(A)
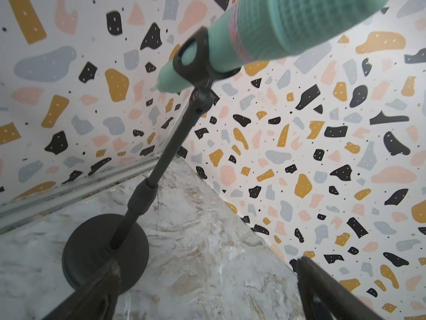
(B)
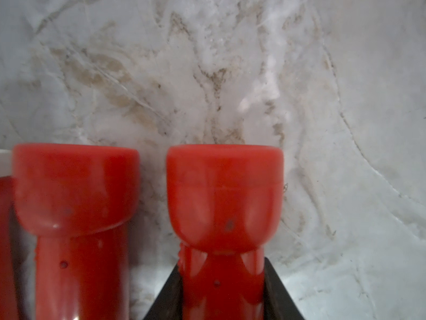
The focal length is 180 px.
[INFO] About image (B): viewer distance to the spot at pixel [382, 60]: 0.099 meters
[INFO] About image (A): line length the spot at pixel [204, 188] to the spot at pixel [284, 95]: 0.319 meters
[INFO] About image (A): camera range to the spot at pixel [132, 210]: 0.204 meters
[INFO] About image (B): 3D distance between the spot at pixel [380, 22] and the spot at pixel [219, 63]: 0.092 meters
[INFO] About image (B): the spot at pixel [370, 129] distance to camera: 0.099 meters
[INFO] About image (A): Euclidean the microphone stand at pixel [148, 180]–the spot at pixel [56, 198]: 0.221 meters
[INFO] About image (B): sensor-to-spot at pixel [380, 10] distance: 0.099 meters
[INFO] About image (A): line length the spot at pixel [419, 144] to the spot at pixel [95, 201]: 0.654 meters
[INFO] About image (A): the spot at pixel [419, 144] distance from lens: 0.394 meters
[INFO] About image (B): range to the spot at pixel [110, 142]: 0.110 meters
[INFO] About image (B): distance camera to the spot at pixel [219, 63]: 0.105 meters
